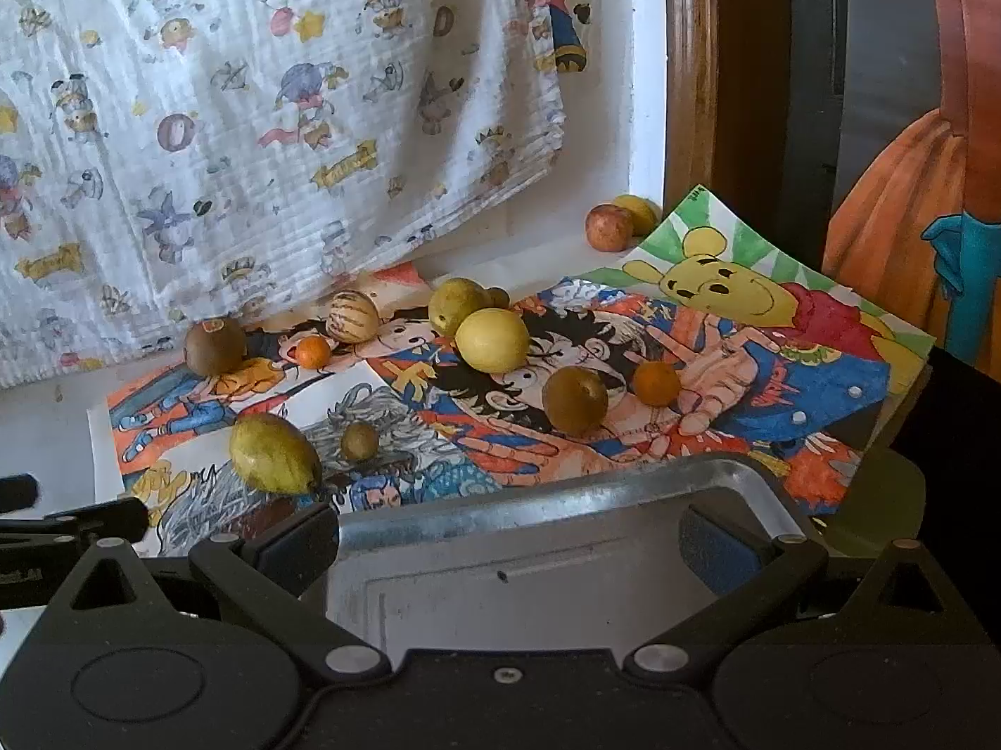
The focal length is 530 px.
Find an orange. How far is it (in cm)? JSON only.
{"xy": [656, 386], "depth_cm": 39.6}
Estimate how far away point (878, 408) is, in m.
0.323
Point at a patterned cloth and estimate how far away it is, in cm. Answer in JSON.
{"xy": [199, 107], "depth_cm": 35.4}
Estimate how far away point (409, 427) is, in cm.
39.8
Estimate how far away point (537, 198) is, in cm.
65.9
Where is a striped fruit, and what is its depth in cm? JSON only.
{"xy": [352, 320], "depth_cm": 48.0}
